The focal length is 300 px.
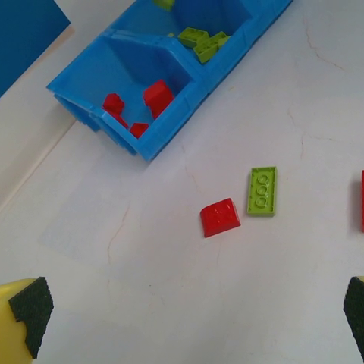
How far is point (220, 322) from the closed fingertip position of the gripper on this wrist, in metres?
0.25

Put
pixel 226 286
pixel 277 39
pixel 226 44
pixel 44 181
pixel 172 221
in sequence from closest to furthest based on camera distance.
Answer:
pixel 226 286 → pixel 172 221 → pixel 226 44 → pixel 277 39 → pixel 44 181

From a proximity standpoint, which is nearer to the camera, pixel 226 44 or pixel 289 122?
pixel 289 122

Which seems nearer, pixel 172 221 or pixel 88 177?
pixel 172 221

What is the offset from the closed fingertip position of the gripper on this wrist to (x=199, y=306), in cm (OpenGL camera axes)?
(1.5, -10.3, -23.5)

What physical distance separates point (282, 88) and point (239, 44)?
4.24 inches

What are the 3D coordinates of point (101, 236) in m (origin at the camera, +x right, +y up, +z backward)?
(-0.119, -0.081, -0.445)

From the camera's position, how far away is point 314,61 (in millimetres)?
446

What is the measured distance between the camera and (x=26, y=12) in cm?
55.7

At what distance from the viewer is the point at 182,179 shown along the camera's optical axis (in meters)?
0.44

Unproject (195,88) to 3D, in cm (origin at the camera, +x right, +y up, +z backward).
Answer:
(2.2, 14.2, -45.4)

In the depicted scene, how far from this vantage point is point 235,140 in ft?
1.42

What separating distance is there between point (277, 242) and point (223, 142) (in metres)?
0.17

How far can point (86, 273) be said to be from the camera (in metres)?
0.42

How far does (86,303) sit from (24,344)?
341mm

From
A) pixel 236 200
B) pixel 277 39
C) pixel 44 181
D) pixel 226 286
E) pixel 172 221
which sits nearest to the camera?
pixel 226 286

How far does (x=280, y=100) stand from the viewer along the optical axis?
435mm

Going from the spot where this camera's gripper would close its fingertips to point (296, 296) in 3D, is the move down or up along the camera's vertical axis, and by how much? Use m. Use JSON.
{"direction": "down", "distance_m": 0.079}

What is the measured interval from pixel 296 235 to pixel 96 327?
10.45 inches

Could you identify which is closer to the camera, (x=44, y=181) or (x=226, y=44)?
(x=226, y=44)

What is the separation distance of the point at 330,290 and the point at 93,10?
68.9cm

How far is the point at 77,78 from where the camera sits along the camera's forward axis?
544 mm

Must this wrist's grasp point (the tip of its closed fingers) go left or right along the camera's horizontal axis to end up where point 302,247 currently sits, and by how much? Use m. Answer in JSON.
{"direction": "right", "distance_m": 0.124}

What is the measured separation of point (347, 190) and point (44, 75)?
0.59 meters

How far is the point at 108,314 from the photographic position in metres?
0.37

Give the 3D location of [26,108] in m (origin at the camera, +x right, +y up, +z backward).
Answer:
(-0.311, 0.148, -0.603)

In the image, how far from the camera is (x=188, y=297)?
1.114 ft
